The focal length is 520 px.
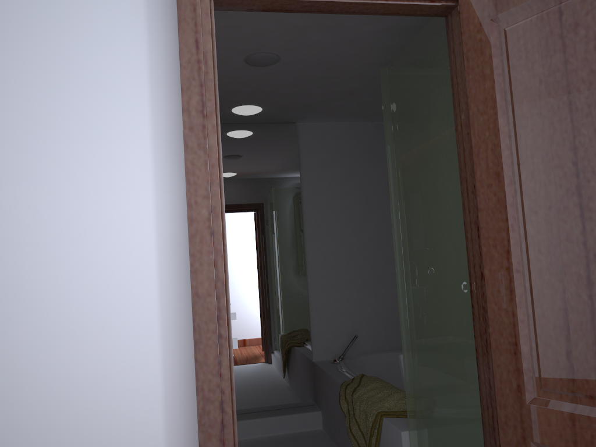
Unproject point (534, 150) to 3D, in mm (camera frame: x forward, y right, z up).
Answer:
(1252, 572, 177)

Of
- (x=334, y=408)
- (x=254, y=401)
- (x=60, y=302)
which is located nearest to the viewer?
(x=60, y=302)

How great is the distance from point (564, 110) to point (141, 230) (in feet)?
3.40

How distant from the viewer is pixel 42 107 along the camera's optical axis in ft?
4.07

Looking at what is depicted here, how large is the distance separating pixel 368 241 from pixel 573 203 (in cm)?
297

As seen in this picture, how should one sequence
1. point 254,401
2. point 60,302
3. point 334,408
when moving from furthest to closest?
point 254,401
point 334,408
point 60,302

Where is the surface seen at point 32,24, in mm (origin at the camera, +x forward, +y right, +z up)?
(1254, -645, 484)

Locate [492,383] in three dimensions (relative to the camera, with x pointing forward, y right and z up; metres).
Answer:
(1.38, 0.52, -0.43)

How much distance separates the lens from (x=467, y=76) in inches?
55.0

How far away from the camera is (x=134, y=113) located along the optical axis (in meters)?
1.28

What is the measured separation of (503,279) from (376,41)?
5.69 feet

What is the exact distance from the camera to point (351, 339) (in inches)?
159

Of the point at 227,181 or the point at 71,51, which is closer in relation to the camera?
the point at 71,51

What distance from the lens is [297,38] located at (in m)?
2.57

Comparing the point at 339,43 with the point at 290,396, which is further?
the point at 290,396

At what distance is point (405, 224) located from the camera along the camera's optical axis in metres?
2.23

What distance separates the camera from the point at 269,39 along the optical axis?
2.56 meters

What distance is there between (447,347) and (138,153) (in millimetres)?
1299

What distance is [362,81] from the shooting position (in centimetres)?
326

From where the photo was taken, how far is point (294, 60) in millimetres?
2850

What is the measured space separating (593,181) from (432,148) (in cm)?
84

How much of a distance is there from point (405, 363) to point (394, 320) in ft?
6.25

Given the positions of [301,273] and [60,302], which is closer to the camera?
[60,302]
